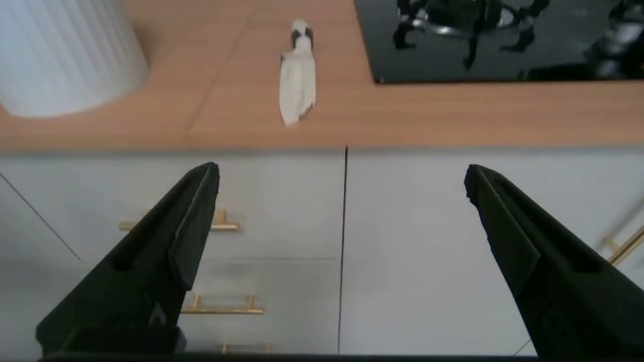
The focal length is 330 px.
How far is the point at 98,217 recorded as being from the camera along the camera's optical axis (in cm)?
44.0

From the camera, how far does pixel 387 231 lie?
48.0 centimetres

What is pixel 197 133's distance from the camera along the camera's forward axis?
324mm

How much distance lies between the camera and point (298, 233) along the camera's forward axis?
0.48 m

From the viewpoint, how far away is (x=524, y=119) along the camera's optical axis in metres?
0.34

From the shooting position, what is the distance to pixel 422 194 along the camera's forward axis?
0.42 metres

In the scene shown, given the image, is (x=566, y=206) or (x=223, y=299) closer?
(x=566, y=206)

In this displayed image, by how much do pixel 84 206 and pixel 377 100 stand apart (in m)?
0.39

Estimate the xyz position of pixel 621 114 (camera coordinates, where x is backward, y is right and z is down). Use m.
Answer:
(-0.342, 0.316, -0.072)

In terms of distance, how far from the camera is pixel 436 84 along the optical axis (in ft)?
1.25

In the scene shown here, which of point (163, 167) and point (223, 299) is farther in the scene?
point (223, 299)

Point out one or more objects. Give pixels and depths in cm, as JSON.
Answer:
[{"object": "knife", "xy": [298, 83], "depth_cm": 35.6}, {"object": "holder", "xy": [65, 50], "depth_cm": 31.3}]

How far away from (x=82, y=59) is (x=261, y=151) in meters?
0.20

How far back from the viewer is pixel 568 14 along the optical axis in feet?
1.75

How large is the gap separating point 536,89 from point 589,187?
5.90 inches

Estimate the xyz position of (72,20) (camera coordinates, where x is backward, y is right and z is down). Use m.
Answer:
(-0.306, -0.234, -0.153)

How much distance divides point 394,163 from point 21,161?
0.41 metres
